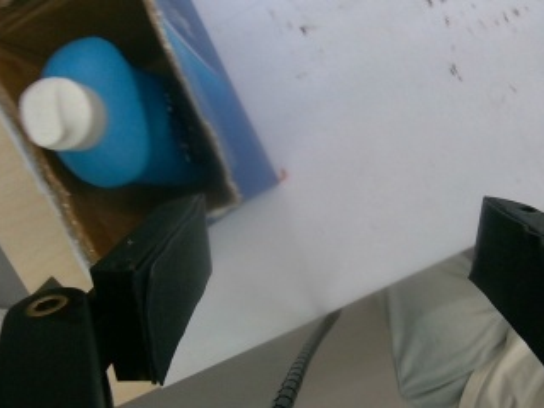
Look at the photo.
### If the two vertical halves of the frame changed places, would the white cap @ (62,107) be found to the left of the centre line?
No

### If the bottle @ (97,116) were used as a stand-in for the size of the white cap @ (62,107), would that overestimate or underestimate the size of the white cap @ (62,107)?
Overestimate

### Suppose another picture is butted against this photo's right edge. Is the bottle @ (97,116) nearer that shared border than the opposite edge?
No

